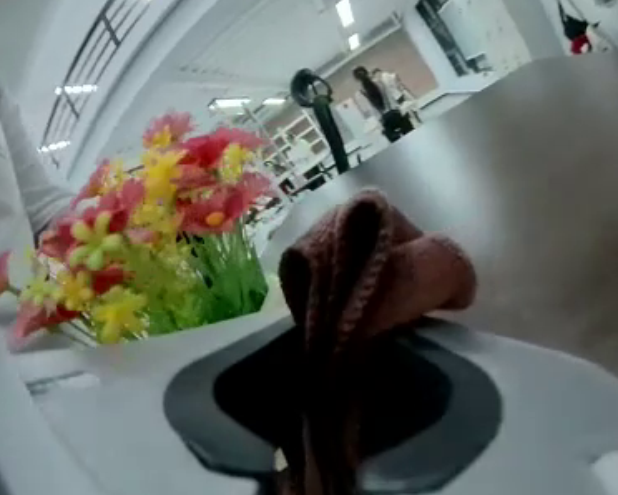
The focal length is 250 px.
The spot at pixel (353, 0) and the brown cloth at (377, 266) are 3968 millimetres apart.
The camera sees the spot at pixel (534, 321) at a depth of 110 millimetres.
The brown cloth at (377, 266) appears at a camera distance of 76 millimetres.
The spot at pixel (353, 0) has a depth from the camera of 2290 millimetres.
